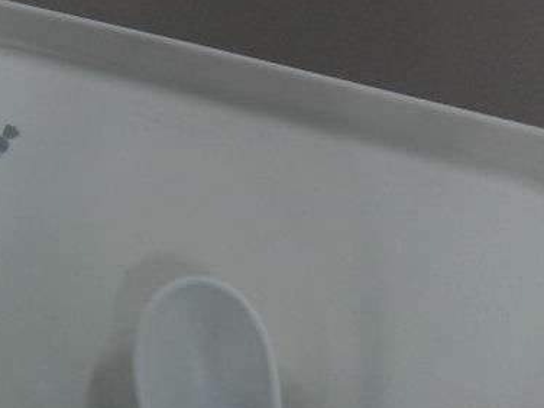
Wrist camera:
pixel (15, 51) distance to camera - 22.1 centimeters
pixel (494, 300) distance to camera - 19.6 centimeters
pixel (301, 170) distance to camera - 20.9 centimeters
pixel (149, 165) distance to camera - 20.7 centimeters
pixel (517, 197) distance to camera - 21.0 centimeters
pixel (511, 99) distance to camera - 22.5 centimeters
